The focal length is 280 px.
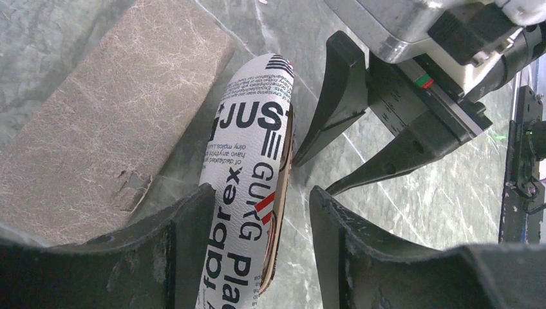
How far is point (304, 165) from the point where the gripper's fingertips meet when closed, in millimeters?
110

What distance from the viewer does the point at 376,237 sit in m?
0.079

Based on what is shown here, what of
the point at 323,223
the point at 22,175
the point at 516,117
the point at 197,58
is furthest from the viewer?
the point at 516,117

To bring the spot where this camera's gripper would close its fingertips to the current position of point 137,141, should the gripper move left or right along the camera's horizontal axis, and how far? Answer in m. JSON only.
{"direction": "left", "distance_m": 0.071}

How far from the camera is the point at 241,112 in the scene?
15.0 centimetres

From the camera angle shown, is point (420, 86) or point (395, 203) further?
point (395, 203)

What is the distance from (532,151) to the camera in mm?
453

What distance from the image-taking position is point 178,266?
0.299ft

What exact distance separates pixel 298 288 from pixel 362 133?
165 mm

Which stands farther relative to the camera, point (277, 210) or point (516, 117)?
point (516, 117)

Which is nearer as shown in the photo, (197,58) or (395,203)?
(197,58)

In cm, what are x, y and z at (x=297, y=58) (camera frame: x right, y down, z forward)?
(2.4, -9.3, 26.3)

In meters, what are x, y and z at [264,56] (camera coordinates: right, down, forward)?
(-0.005, -0.060, 0.166)

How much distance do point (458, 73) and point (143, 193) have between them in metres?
0.169

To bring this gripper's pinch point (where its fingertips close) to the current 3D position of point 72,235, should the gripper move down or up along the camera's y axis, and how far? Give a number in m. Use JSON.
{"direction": "down", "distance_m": 0.023}

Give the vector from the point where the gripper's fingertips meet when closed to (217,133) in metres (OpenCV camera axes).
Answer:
(-0.024, -0.030, 0.006)

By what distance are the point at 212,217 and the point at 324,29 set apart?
0.755ft

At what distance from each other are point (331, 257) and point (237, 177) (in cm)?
6.4

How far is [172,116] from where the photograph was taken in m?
0.169

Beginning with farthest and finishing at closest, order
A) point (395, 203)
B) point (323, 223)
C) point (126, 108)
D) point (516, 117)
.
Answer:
point (516, 117), point (395, 203), point (126, 108), point (323, 223)

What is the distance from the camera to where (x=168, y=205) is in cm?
19.4

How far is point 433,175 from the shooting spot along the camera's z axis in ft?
1.130

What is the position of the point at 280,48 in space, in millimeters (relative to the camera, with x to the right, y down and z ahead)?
(7, -99, 255)

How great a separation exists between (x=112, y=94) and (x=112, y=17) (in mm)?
74

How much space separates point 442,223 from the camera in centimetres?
34.3

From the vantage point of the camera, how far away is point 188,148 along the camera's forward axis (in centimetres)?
20.5

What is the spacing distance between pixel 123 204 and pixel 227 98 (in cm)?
8.3
